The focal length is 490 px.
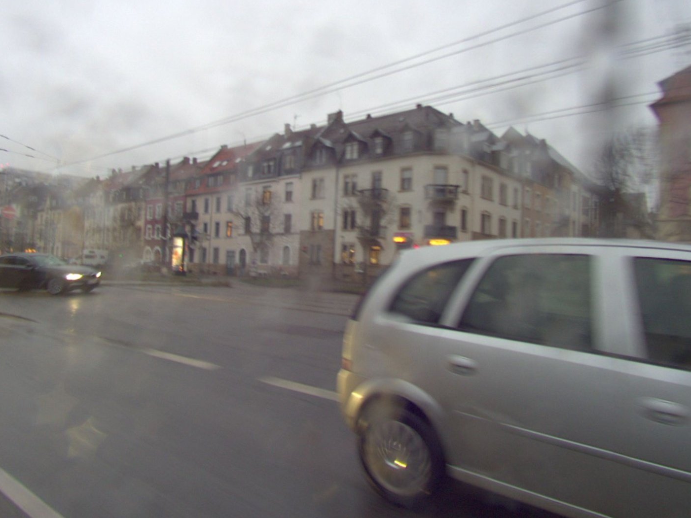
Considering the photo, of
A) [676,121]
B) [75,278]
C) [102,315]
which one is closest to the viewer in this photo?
[102,315]

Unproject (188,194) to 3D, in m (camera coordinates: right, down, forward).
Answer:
(-22.30, -8.90, 67.74)

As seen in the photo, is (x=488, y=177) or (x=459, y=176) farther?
(x=488, y=177)

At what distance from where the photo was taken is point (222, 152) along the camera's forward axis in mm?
72983

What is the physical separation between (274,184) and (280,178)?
57.1 inches

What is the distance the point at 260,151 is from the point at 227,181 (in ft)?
19.1

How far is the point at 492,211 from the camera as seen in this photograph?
49918 mm

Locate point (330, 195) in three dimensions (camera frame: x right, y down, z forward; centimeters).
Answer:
(-166, -645, 5103)

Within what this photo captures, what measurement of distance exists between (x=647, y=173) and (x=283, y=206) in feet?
119

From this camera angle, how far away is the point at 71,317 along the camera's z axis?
11.2 m

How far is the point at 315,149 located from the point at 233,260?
18.3 m

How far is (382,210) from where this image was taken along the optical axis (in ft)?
152

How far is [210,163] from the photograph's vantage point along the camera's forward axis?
233 ft

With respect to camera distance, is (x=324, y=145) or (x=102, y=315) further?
(x=324, y=145)

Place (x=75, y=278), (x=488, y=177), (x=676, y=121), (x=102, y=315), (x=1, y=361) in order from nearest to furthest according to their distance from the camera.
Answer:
(x=102, y=315) → (x=75, y=278) → (x=1, y=361) → (x=676, y=121) → (x=488, y=177)

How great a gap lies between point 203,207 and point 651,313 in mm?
67185

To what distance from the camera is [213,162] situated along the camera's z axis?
71.5 meters

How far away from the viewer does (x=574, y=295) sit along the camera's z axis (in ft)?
8.32

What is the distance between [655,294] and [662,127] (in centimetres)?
3719

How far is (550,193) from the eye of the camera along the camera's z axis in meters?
63.6

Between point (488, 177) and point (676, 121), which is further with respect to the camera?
point (488, 177)

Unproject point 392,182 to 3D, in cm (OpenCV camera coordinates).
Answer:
(434, -701, 4639)

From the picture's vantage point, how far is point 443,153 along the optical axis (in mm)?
44172
